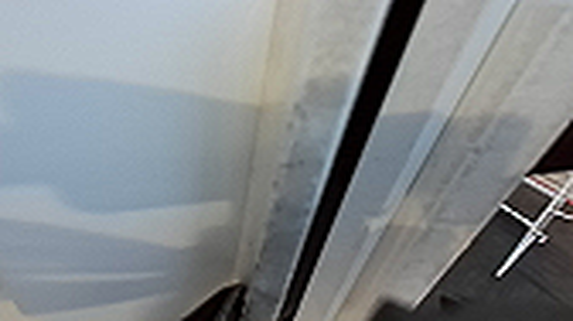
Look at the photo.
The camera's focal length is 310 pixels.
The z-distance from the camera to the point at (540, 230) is 166.7 centimetres.
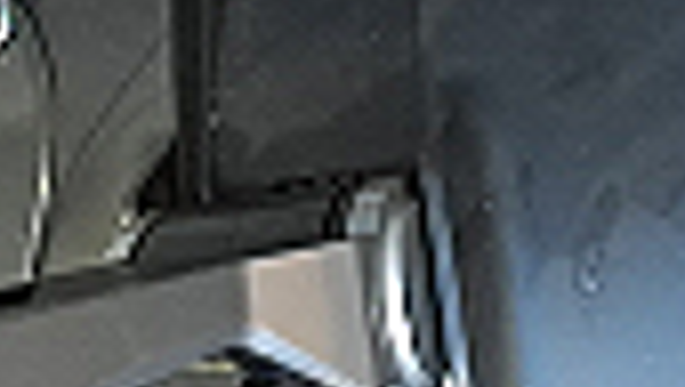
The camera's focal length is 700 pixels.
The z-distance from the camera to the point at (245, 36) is 52.1 centimetres.
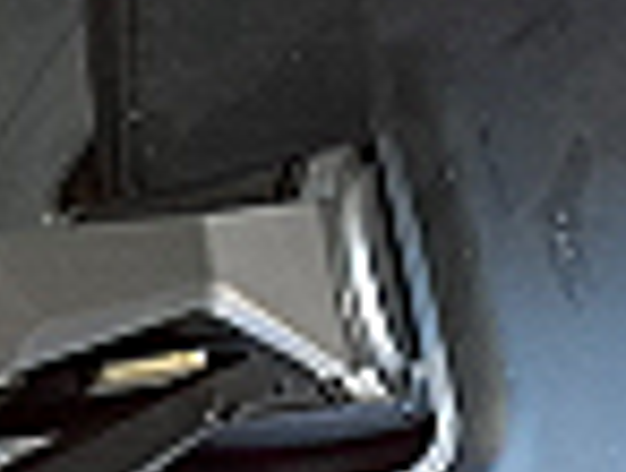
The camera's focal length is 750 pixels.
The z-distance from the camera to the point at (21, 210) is 49.1 centimetres.
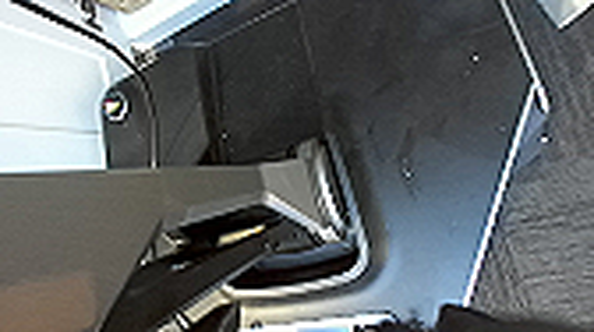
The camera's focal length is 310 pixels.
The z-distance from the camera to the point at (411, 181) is 36.7 centimetres.
